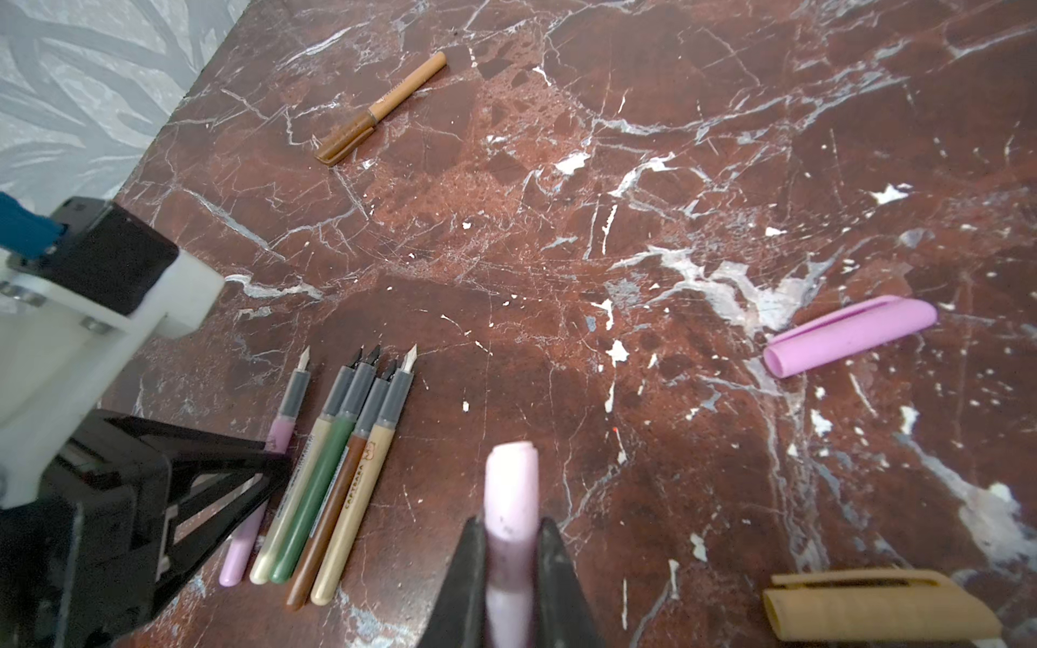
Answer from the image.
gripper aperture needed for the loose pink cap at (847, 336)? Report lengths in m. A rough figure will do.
0.02 m
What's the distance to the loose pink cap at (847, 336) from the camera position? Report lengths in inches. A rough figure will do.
6 in
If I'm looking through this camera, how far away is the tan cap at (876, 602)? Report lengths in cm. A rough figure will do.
12 cm
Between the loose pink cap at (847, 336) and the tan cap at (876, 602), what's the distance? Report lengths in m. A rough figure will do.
0.09 m
